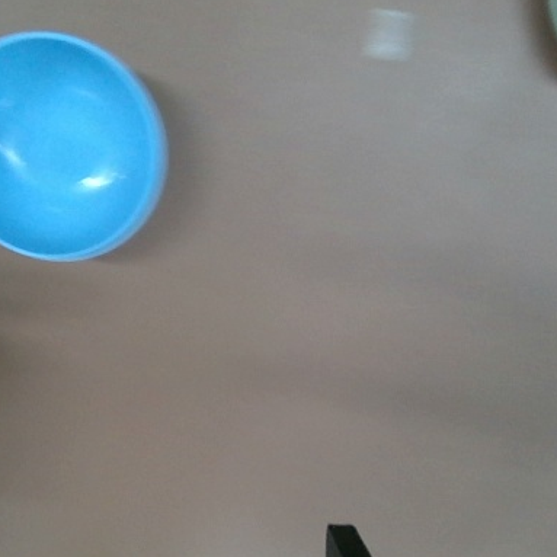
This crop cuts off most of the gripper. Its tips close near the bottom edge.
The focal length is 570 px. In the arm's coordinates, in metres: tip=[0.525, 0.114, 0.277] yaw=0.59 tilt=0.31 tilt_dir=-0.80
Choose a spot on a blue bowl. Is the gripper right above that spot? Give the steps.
Blue bowl: at (53, 144)
Where the gripper would land: (161, 261)
Gap right in the picture: about -0.071 m
Gap up in the picture: about 0.088 m
Picture right, in the arm's axes = (cos(yaw), sin(yaw)) = (cos(0.59), sin(0.59)) = (0.831, 0.556)
Picture up, in the arm's axes = (-sin(yaw), cos(yaw)) = (-0.556, 0.831)
Move = gap right * picture right + gap up * picture up = -0.071 * (0.831, 0.556) + 0.088 * (-0.556, 0.831) = (-0.108, 0.034) m
New position = tip + move = (0.525, 0.114) + (-0.108, 0.034) = (0.417, 0.148) m
Distance to move = sqrt((-0.108)^2 + 0.034^2) = 0.113 m
Lined up (within 0.02 m)? 0.113 >= 0.02, so no
